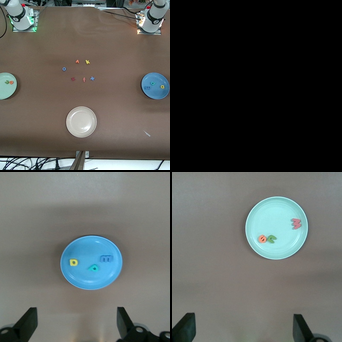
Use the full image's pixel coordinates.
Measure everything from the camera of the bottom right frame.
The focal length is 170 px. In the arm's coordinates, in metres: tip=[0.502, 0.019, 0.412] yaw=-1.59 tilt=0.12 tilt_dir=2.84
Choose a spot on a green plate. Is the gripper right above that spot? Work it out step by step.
Green plate: pixel (275, 211)
Spot straight below the gripper: (256, 248)
Error right in the picture ≈ 0.064 m
Error up in the picture ≈ 0.117 m
Picture right, in the arm's axes = (cos(yaw), sin(yaw)) = (cos(-1.59), sin(-1.59)) = (-0.019, -1.000)
Picture up, in the arm's axes = (-sin(yaw), cos(yaw)) = (1.000, -0.019)
Move = error right × picture right + error up × picture up = 0.064 × (-0.019, -1.000) + 0.117 × (1.000, -0.019) = (0.116, -0.066) m
Goal = tip + move = (0.502, 0.019) + (0.116, -0.066) = (0.618, -0.047) m
Distance to move = √(0.116² + (-0.066)²) = 0.133 m
Lined up (within 0.02 m)? 0.133 ≥ 0.02, so no
